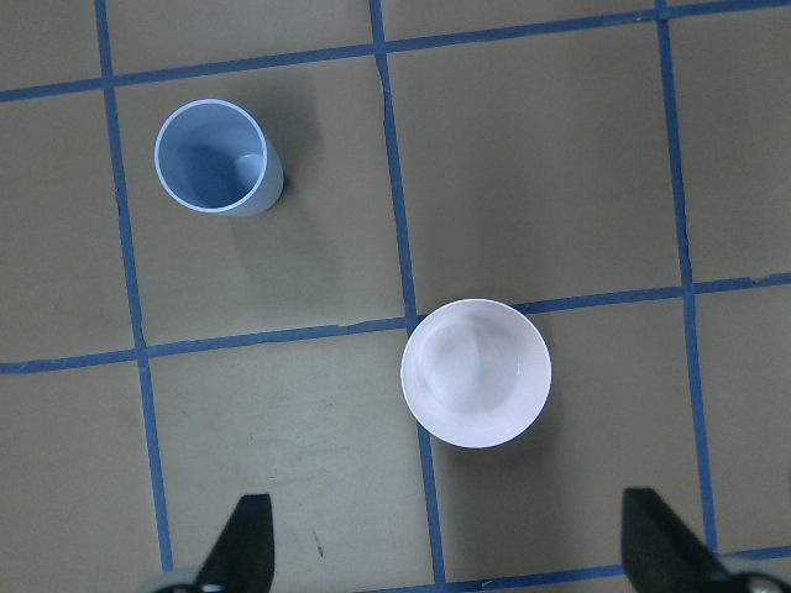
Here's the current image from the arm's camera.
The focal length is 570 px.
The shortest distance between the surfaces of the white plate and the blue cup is 16 cm.
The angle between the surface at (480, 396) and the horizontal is 2 degrees.
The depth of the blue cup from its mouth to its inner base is 10 cm.
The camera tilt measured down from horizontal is 88 degrees.
